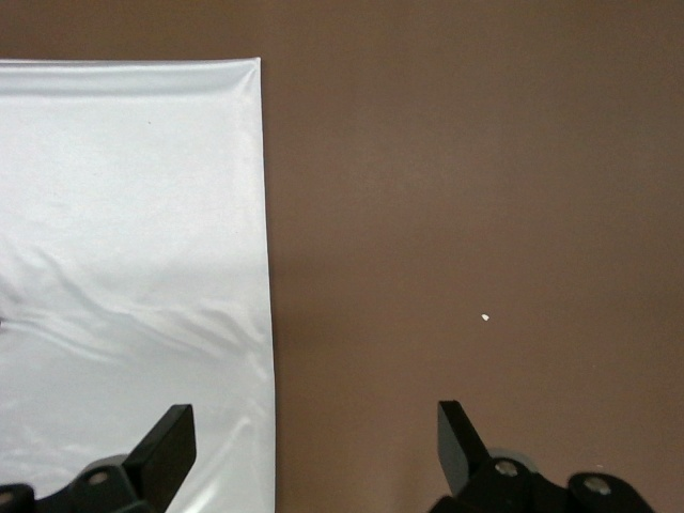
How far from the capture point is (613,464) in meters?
0.618

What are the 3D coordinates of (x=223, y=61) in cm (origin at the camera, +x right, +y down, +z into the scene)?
(-15.8, -25.8, 53.9)

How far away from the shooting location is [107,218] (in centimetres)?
55.7

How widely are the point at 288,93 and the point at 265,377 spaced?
1.287 feet

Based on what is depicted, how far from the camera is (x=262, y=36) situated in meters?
0.539

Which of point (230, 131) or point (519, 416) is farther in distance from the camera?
point (519, 416)

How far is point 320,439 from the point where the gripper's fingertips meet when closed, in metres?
0.483

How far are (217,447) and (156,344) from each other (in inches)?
6.82

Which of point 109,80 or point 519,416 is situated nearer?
point 109,80

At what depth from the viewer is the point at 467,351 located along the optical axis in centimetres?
59.2

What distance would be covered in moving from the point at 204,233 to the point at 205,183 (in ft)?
0.222

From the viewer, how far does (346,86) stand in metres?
0.549

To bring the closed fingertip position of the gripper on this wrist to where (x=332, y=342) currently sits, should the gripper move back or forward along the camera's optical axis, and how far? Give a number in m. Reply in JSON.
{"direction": "forward", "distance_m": 0.422}

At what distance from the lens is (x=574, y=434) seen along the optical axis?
611 mm

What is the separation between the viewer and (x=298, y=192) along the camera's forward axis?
56.2cm

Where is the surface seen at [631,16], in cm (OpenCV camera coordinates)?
(38.3, -32.3, 54.9)

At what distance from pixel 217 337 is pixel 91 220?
232 millimetres

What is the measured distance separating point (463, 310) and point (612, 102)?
1.152 ft

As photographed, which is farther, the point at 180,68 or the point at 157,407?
the point at 157,407

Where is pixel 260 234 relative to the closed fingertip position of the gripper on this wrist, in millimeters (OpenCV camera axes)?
(-104, -92, 401)

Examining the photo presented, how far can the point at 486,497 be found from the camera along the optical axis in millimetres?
94

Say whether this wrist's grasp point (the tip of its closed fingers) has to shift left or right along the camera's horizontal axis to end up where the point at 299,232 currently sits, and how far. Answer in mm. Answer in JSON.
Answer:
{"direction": "left", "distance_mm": 50}

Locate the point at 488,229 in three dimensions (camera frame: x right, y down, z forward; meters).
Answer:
(0.201, -0.040, 0.575)

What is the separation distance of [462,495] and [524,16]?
0.625m

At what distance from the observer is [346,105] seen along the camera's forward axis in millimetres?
552
